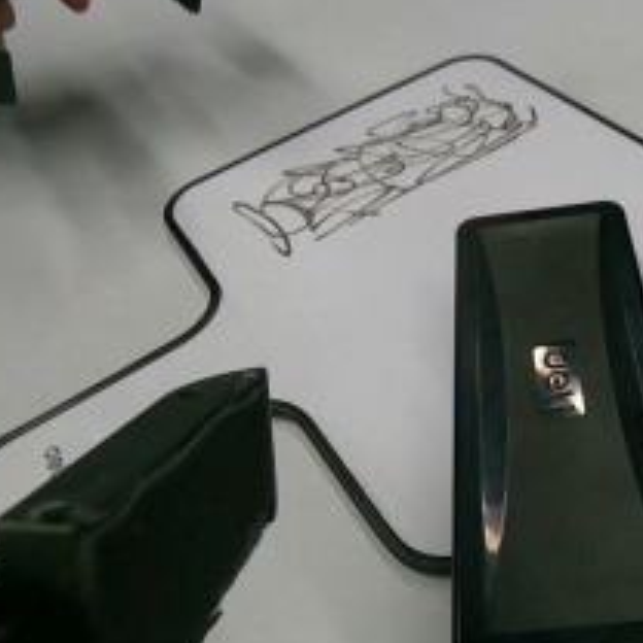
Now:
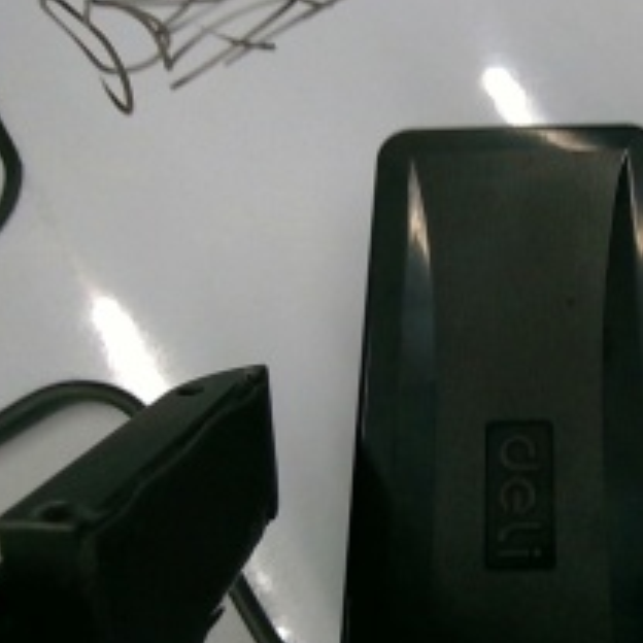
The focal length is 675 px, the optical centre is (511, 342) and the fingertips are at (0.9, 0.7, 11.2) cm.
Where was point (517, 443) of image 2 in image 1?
[553, 351]
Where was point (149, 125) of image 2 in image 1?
[302, 261]
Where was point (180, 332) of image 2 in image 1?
[328, 370]
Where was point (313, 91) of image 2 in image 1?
[406, 232]
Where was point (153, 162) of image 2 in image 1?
[305, 280]
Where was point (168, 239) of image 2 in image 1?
[317, 319]
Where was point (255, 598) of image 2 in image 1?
[381, 516]
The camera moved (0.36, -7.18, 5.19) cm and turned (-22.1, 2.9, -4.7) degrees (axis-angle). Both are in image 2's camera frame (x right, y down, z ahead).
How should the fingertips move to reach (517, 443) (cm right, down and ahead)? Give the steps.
Match in image 1: (553, 351)
Lens distortion: small
With the camera's turn undone = (553, 351) rotated by (22.1, -2.9, 4.7) degrees = (531, 81)
Parallax in y = 81 - 443 = -362 px
Pixels from centre = 81 - 342 = -261 px
Depth = (focal length · move down - pixels from centre · move ahead) / parallax = (675 · (-7.18) - (-261) · 5.19) / (-362) = (-4846.5 - (-1354.59)) / (-362) = -3491.91 / (-362) = 9.6 cm
Right of the camera = (x - centre x) · depth / focal length = (517 - 511) · 9.6 / 675 = 0.1 cm
Down from the camera = (y - centre y) · depth / focal length = (443 - 342) · 9.6 / 675 = 1.4 cm
From the fingertips = (right, down, depth) - fingertips = (0.1, 1.4, 9.6) - (0.9, 0.7, 11.2) = (-0.8, 0.7, -1.6) cm
Between the fingers? yes
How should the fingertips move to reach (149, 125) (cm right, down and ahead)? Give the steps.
Match in image 1: (302, 261)
Lens distortion: small
With the camera's turn undone = (302, 261) rotated by (22.1, -2.9, 4.7) degrees = (251, -58)
Parallax in y = -58 - 125 = -183 px
Pixels from centre = -58 - 342 = -400 px
Depth = (focal length · move down - pixels from centre · move ahead) / parallax = (675 · (-7.18) - (-400) · 5.19) / (-183) = (-4846.5 - (-2076)) / (-183) = -2770.5 / (-183) = 15.1 cm
Right of the camera = (x - centre x) · depth / focal length = (149 - 511) · 15.1 / 675 = -8.1 cm
Down from the camera = (y - centre y) · depth / focal length = (125 - 342) · 15.1 / 675 = -4.9 cm
From the fingertips = (right, down, depth) - fingertips = (-8.1, -4.9, 15.1) - (0.9, 0.7, 11.2) = (-9.0, -5.6, 3.9) cm
Between the fingers? no
